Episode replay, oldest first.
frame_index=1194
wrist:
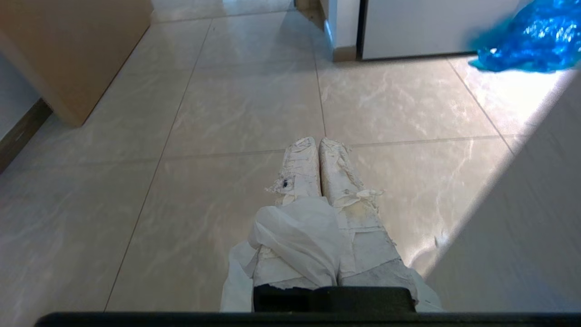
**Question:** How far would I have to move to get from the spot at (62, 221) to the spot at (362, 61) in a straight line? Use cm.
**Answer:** 136 cm

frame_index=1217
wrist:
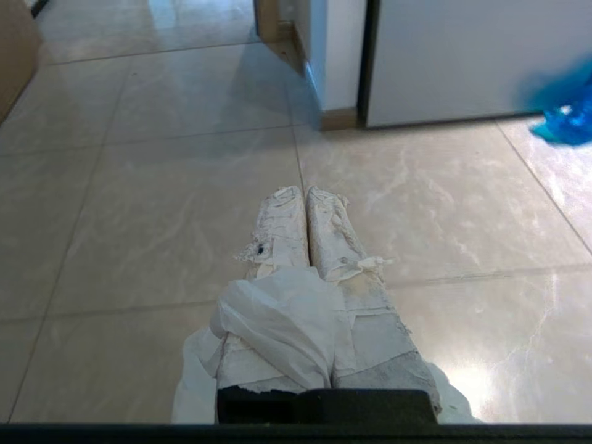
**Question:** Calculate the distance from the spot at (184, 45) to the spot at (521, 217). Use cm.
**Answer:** 146 cm

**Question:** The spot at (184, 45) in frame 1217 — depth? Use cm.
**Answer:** 170 cm

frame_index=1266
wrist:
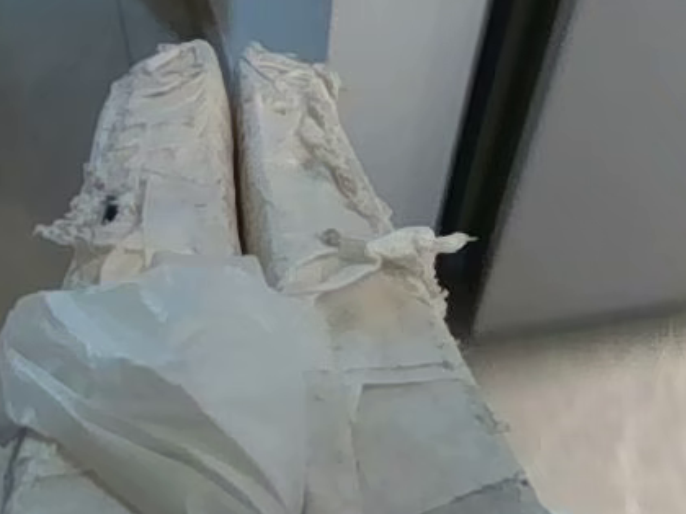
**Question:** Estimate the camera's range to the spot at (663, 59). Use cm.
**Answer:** 65 cm

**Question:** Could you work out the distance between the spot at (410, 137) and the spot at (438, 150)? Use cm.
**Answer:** 3 cm

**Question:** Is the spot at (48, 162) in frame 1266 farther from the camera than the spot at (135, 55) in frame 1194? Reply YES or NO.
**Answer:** NO

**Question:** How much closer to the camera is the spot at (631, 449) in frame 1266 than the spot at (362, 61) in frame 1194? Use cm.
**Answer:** 55 cm

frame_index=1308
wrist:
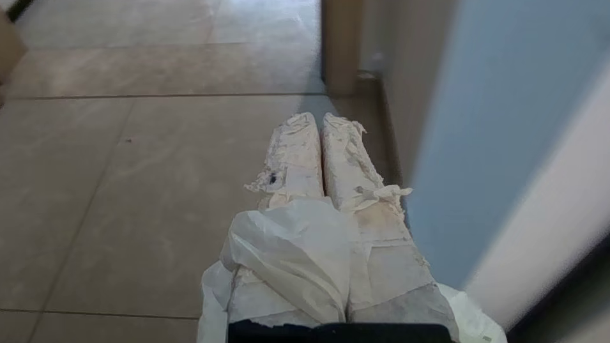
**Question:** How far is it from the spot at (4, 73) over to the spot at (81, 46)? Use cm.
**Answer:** 25 cm

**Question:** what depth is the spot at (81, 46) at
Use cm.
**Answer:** 134 cm

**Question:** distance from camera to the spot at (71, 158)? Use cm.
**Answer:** 103 cm

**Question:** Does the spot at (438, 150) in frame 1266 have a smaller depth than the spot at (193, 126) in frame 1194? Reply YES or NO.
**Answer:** YES

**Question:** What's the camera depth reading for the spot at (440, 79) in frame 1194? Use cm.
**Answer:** 127 cm

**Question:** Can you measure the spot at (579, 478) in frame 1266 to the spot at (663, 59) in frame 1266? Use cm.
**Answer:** 34 cm

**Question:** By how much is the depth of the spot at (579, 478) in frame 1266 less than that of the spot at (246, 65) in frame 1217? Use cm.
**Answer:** 72 cm

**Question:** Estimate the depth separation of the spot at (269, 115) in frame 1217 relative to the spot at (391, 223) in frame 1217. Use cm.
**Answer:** 33 cm

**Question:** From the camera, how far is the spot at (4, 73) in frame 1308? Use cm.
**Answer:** 122 cm

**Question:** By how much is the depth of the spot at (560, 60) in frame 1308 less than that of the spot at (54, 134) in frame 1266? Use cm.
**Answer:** 67 cm

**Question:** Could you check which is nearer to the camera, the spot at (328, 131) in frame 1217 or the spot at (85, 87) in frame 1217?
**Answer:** the spot at (328, 131) in frame 1217

